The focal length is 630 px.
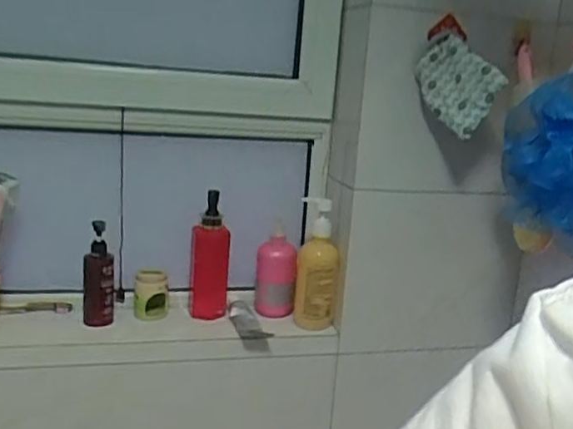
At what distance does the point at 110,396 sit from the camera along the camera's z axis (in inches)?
41.76

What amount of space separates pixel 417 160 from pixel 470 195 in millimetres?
113

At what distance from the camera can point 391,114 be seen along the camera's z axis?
39.37 inches

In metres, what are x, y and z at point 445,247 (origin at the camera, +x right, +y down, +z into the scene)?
(0.278, 0.057, 1.098)

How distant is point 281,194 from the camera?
1169 millimetres

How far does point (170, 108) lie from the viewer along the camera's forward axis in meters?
1.084

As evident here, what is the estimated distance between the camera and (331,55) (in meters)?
1.056

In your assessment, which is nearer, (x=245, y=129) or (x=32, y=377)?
(x=32, y=377)

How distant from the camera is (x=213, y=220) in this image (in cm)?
108.1

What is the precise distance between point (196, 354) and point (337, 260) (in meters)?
0.285

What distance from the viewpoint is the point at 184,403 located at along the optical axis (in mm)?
1091

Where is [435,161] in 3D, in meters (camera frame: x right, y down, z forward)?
(0.258, -0.092, 1.097)

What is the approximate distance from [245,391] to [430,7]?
73.0 centimetres

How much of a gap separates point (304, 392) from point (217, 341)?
0.190 metres

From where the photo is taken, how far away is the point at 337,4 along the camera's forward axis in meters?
1.049

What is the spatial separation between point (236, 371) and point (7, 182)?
49.8 centimetres

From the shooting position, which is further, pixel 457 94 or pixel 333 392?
pixel 333 392

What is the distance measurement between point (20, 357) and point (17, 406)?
94 mm

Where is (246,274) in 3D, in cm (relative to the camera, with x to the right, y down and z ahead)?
(-7.8, 11.6, 122.0)

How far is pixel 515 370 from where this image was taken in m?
0.223

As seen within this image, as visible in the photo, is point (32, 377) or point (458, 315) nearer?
point (32, 377)
